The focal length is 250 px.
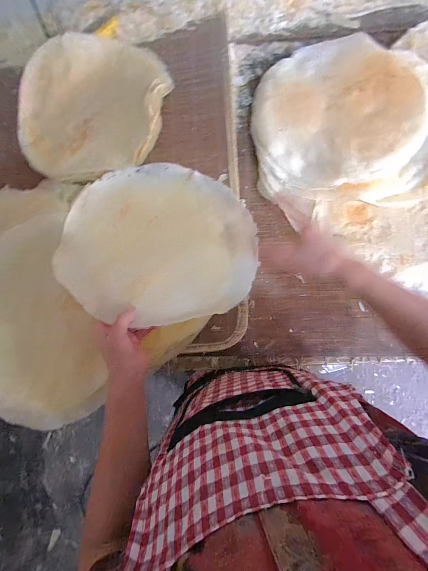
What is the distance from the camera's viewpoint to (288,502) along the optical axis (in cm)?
17.7

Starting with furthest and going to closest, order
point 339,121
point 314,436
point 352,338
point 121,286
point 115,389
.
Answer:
point 339,121
point 352,338
point 121,286
point 115,389
point 314,436

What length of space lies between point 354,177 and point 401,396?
1175 millimetres

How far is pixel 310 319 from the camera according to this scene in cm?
48.4

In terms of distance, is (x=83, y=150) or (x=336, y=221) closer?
(x=336, y=221)

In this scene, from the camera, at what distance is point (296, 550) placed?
0.15 meters

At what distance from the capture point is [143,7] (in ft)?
2.00

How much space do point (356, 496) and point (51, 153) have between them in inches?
29.53

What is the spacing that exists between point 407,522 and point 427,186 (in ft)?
1.89

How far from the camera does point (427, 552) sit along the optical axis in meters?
0.14

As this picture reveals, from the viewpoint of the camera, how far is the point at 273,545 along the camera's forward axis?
0.15m

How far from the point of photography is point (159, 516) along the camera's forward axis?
0.712ft

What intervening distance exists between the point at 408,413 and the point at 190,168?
4.671 ft

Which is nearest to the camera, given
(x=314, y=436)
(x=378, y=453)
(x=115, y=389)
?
(x=378, y=453)

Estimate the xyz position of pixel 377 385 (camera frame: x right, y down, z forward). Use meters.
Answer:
(0.794, 0.486, 1.200)

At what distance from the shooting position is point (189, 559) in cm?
17.3

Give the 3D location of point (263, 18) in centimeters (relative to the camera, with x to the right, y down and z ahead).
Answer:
(12.2, -65.6, 60.7)

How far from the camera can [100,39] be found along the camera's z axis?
1.881ft

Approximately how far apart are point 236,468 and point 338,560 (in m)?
0.09

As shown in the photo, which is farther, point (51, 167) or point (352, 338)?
point (51, 167)

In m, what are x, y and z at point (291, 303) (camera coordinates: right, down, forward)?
(0.155, 0.036, 0.492)

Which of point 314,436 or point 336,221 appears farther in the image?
point 336,221

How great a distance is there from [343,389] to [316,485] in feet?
0.41
